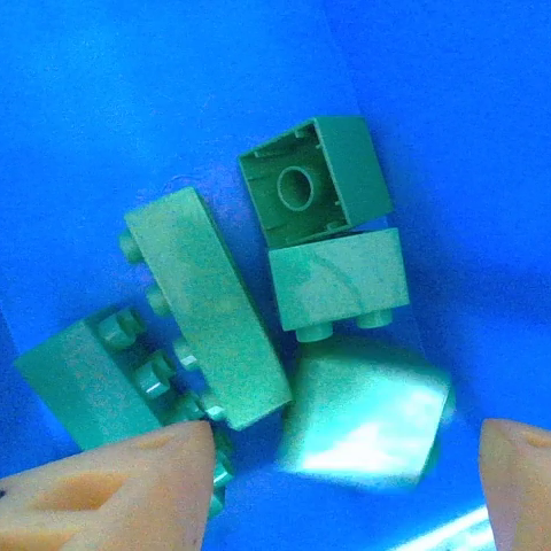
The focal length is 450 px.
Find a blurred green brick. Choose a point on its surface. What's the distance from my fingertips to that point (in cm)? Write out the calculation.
Where the fingertips would meet: pixel (344, 445), depth ≈ 9.3 cm
Blurred green brick: pixel (362, 419), depth ≈ 12.0 cm
Ahead = object depth - fingertip depth = 12.0 - 9.3 = 2.7 cm
Right of the fingertips ≈ 0.5 cm
Down from the fingertips ≈ 0.3 cm
Distance = √(ahead² + right² + down²) = √(2.7² + 0.5² + 0.3²) = 2.8 cm
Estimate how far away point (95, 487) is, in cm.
7.2
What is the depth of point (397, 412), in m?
0.12
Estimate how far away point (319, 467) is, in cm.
12.0
